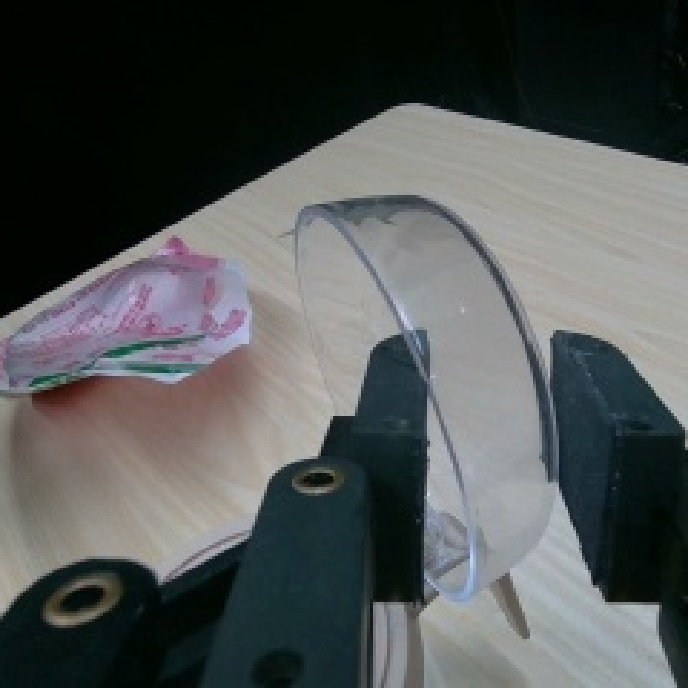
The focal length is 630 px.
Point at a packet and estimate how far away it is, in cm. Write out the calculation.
Position in the image: (156, 319)
Opposite edges: (16, 395), (238, 275)
Size in pixels = sqrt((238 - 16)^2 + (395 - 275)^2) = 252 px
Real size ≈ 13.4 cm
Distance from the camera = focal length * real size / size in pixels = 630 * 13.4 / 252 = 33.5 cm
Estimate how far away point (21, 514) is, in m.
0.316
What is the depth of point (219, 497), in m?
0.301
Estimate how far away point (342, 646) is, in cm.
4.8
